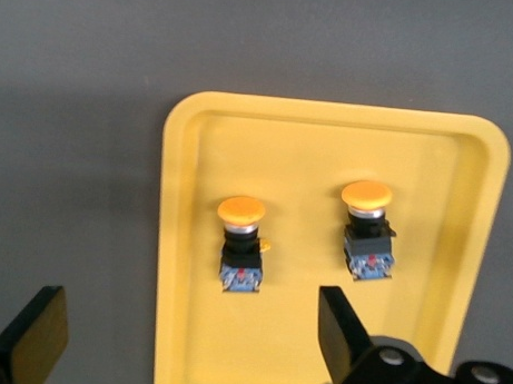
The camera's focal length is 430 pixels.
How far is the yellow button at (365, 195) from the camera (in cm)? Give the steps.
Physical span: about 3.8 cm
Edges: (342, 195), (392, 195)
Apparent span = 392 - 342 = 50 px
Distance = focal length * physical span / apparent span = 430 * 3.8 / 50 = 32.7 cm
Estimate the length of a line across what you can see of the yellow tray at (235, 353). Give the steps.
Physical span: about 26.7 cm
Edges: (159, 252), (478, 265)
Apparent span = sqrt((478 - 159)^2 + (265 - 252)^2) = 319 px
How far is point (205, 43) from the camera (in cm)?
34.5
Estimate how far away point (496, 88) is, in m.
0.339
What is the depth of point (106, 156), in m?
0.379
